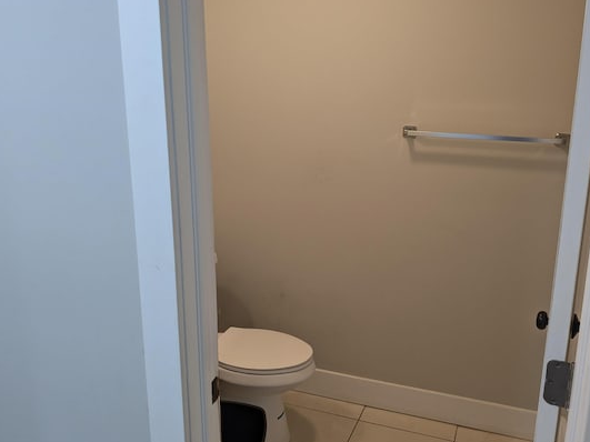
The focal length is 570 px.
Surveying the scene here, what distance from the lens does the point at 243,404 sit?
1.94 meters

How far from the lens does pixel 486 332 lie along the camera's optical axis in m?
2.43

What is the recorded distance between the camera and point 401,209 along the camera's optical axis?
7.96 feet

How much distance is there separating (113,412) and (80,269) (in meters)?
0.29

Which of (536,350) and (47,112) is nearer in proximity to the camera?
(47,112)

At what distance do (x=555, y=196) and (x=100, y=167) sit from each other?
1.80m

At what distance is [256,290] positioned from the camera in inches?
111

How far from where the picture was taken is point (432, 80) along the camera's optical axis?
2.27 meters

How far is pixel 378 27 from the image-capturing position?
230cm

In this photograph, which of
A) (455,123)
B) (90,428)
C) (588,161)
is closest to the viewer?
(588,161)

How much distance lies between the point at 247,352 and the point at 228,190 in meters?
0.80

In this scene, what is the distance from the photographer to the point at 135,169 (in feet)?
3.04

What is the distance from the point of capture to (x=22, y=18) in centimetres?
96

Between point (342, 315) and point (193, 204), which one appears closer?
point (193, 204)

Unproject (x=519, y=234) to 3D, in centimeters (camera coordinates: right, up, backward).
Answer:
(90, -6, -227)

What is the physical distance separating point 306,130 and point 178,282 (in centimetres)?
165

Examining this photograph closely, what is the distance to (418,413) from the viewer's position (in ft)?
8.57

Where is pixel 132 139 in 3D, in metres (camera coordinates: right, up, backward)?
(-0.26, 0.13, -0.92)

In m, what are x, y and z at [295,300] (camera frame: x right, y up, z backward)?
(0.00, -0.38, -2.74)

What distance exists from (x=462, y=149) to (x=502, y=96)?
0.25 meters

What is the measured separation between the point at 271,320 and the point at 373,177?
2.95 feet

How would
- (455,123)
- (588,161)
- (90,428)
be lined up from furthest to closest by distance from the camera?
(455,123)
(90,428)
(588,161)
